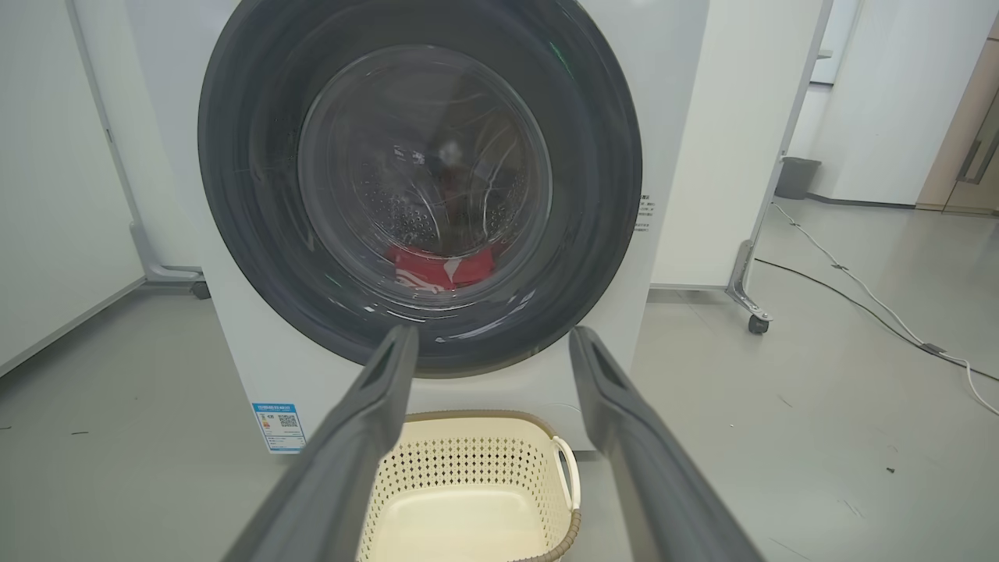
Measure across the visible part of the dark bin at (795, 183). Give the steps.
True size ≈ 26.8 cm
Endpoints: (792, 198), (802, 158)
Size in pixels = √((802 − 792)² + (198 − 158)²) = 41 px
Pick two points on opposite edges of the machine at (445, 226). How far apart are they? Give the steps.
True size ≈ 55.5 cm
Endpoints: (194, 226), (659, 226)
Size in pixels = 659 − 194 = 465 px
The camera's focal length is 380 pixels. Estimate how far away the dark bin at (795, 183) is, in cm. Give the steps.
Depth = focal length × true size / size in pixels = 380 × 26.8 / 41 = 248.4 cm
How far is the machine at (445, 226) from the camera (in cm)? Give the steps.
Depth = focal length × true size / size in pixels = 380 × 55.5 / 465 = 45.4 cm
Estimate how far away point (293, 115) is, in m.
0.396
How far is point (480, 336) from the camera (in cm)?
48.1
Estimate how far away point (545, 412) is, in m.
0.595
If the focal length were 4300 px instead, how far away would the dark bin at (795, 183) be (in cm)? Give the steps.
Depth = focal length × true size / size in pixels = 4300 × 26.8 / 41 = 2810.7 cm
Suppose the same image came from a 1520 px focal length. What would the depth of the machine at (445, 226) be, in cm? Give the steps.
Depth = focal length × true size / size in pixels = 1520 × 55.5 / 465 = 181.4 cm
